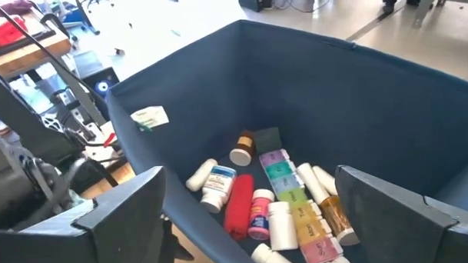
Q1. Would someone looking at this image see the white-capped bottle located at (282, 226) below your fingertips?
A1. Yes.

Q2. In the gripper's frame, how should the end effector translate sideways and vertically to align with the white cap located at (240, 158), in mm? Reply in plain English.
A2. The in-plane displacement from the gripper axis to the white cap located at (240, 158) amounts to 2 millimetres to the right and 165 millimetres down.

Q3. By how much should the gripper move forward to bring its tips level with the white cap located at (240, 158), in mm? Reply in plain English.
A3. The forward distance from the fingertips along the gripper's pointing direction to the white cap located at (240, 158) is 369 millimetres.

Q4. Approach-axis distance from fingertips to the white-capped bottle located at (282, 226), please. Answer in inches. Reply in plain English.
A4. Depth-wise, along the approach, the white-capped bottle located at (282, 226) lies in front of the fingers by 8.3 inches.

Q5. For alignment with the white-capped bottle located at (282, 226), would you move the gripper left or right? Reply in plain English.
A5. Aligning the TCP with the white-capped bottle located at (282, 226) requires a shift to the right.

